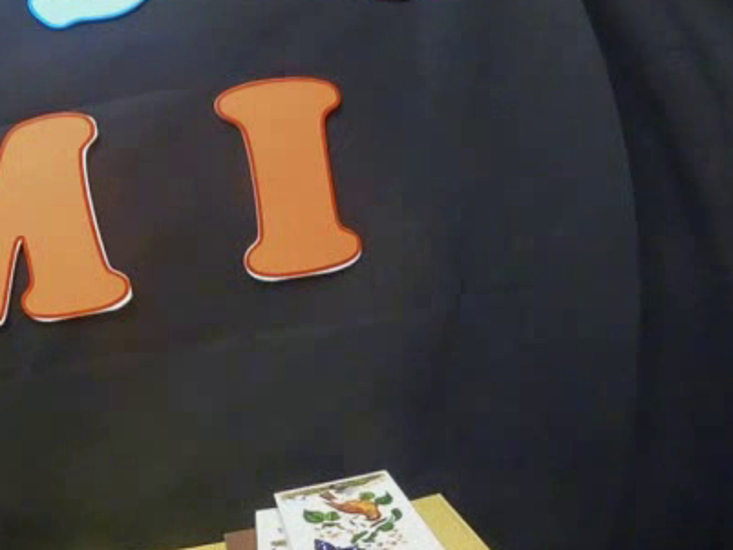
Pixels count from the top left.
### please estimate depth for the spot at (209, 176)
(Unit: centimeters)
Depth: 75.5 centimeters.

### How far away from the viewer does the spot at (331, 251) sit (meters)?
0.811 meters from the camera.

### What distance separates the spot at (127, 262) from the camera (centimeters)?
Approximately 73.5 centimeters.

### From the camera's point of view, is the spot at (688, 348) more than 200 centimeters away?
no

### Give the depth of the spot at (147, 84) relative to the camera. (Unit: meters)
Roughly 0.718 meters.

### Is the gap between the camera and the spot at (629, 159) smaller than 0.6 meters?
no

